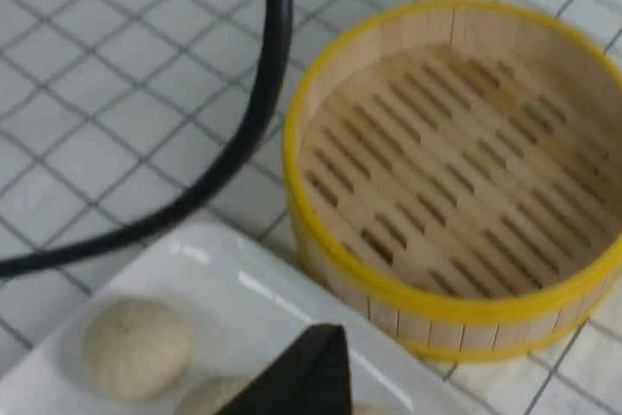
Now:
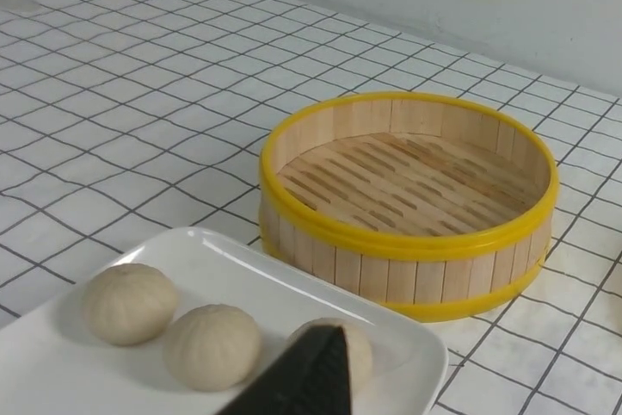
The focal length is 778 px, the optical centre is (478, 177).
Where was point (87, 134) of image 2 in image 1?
[91, 18]
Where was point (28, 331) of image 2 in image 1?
[30, 376]
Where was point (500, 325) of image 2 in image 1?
[560, 372]
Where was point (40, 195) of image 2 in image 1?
[38, 134]
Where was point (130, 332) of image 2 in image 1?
[138, 391]
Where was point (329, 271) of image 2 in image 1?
[363, 307]
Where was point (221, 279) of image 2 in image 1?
[242, 291]
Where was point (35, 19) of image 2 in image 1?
out of view
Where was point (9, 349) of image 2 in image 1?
[11, 404]
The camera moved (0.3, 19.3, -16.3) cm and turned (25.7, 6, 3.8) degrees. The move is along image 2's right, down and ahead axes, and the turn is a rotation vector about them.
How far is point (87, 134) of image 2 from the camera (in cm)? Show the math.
Match in image 1: (91, 18)
Lens distortion: small
Corrected for the turn = (91, 18) rotated by (-25.7, -6, -3.8) degrees = (-24, 406)
Shift in y = 406 - 134 = 272 px
Pixels from centre = 406 - 177 = 229 px
Depth = (focal length * move down - pixels from centre * move ahead) / shift = (778 * 19.3 - 229 * (-16.3)) / 272 = (15015.4 - (-3732.7)) / 272 = 18748.1 / 272 = 68.9 cm
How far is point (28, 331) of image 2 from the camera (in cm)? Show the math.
Match in image 1: (30, 376)
Lens distortion: small
Corrected for the turn = (30, 376) rotated by (-25.7, -6, -3.8) degrees = (-209, 923)
Shift in y = 923 - 331 = 592 px
Pixels from centre = 923 - 177 = 746 px
Depth = (focal length * move down - pixels from centre * move ahead) / shift = (778 * 19.3 - 746 * (-16.3)) / 592 = (15015.4 - (-12159.8)) / 592 = 27175.2 / 592 = 45.9 cm
